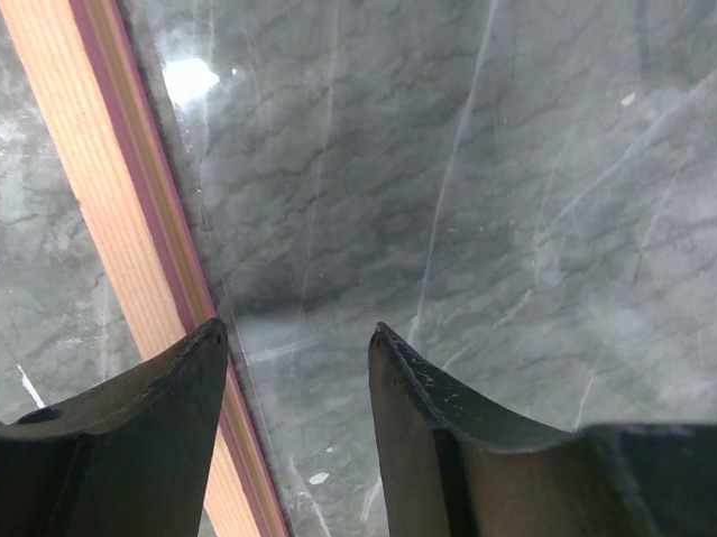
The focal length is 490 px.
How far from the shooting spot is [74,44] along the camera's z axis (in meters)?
0.106

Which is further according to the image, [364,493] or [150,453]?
[364,493]

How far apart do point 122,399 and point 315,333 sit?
0.091 m

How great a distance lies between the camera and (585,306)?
0.180 meters

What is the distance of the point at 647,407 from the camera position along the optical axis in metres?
0.206

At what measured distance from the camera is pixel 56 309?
0.148m

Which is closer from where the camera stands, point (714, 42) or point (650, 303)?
point (714, 42)

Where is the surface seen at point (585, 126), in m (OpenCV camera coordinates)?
(0.069, -0.043, 0.153)

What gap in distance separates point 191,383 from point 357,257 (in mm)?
75

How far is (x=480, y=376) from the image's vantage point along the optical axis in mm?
186

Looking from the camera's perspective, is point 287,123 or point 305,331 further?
point 305,331

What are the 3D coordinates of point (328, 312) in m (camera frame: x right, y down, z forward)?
(-0.011, 0.015, 0.165)

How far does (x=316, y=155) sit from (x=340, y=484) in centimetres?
13.4

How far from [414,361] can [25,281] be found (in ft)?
0.403

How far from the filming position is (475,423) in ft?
0.247

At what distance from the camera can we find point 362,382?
178 mm

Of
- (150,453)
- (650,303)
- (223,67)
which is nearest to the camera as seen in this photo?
(150,453)

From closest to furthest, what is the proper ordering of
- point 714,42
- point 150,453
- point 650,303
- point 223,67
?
point 150,453 → point 223,67 → point 714,42 → point 650,303

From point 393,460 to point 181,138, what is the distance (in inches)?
4.02

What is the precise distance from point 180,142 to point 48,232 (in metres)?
0.049

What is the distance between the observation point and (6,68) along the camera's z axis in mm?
120

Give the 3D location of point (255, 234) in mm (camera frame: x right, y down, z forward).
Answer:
(-32, -10, 150)

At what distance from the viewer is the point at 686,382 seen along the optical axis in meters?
0.203
